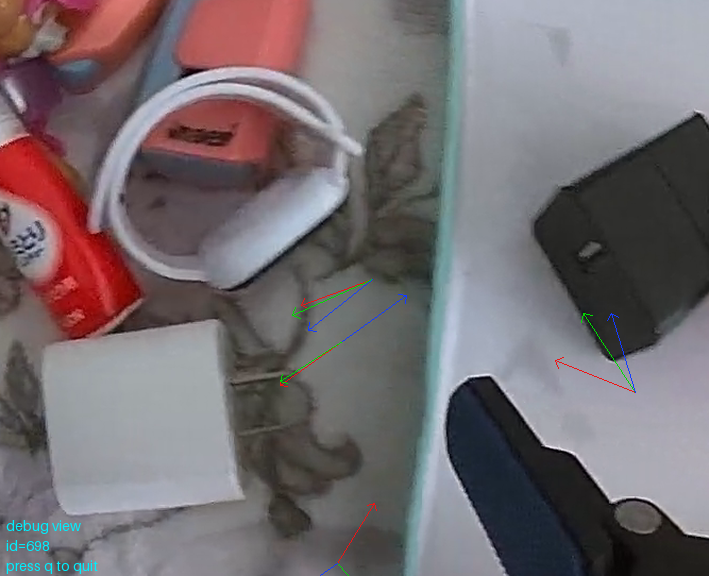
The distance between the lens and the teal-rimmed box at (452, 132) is 15 centimetres.
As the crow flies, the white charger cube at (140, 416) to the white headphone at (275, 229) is 5 centimetres.
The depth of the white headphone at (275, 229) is 15 centimetres.
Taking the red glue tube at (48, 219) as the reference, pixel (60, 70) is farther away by 3 centimetres.
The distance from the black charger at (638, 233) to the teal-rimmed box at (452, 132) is 5 centimetres.
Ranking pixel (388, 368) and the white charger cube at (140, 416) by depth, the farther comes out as pixel (388, 368).
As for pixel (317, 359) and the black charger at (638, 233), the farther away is pixel (317, 359).
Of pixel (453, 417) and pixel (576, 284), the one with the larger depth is pixel (576, 284).
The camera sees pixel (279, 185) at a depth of 15 centimetres.
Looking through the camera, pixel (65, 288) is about 15 centimetres away.
